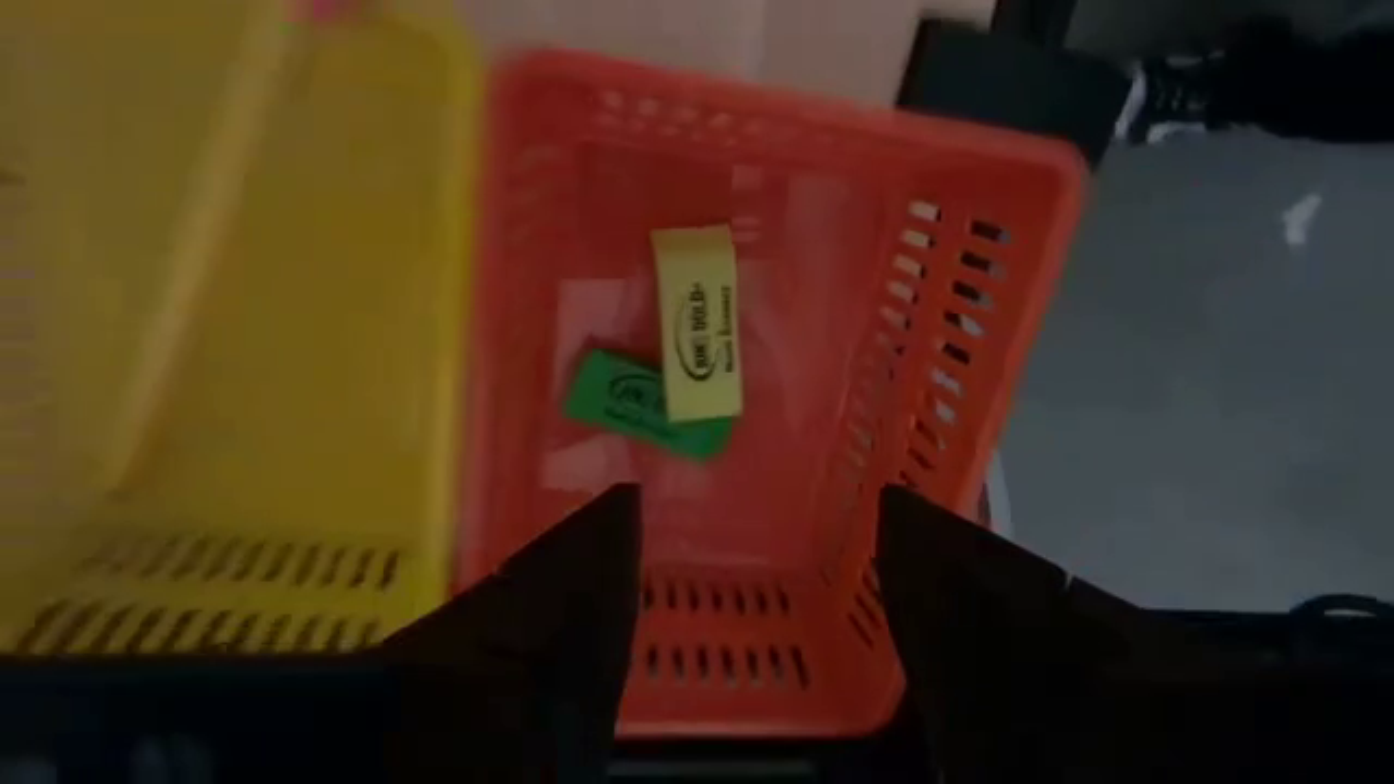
direct distance the yellow eraser @ [693, 251]–the yellow bin @ [240, 133]:
0.11 metres
dist the small green eraser @ [617, 401] to the orange bin @ [902, 214]:
0.09 metres
true length of the yellow eraser @ [693, 251]:
0.05 metres
